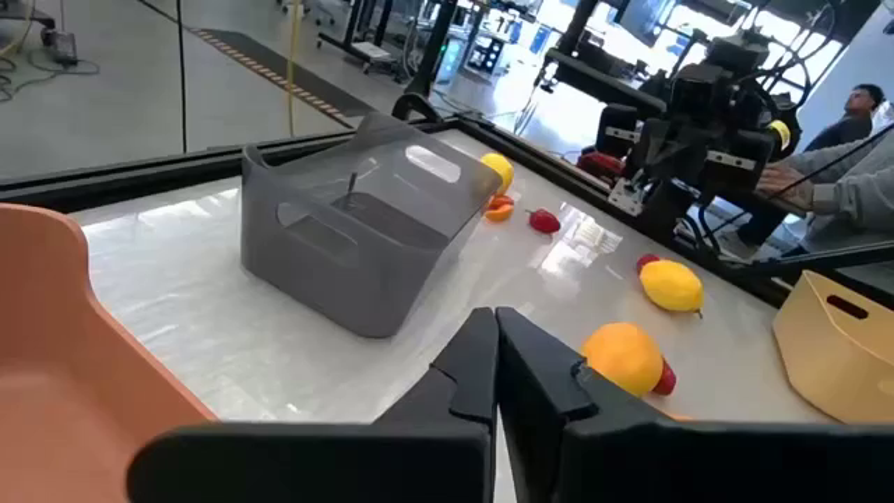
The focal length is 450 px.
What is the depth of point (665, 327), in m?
0.463
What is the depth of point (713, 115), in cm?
50.9
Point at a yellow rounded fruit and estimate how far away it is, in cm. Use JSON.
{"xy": [672, 284], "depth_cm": 49.0}
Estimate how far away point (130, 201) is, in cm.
31.7
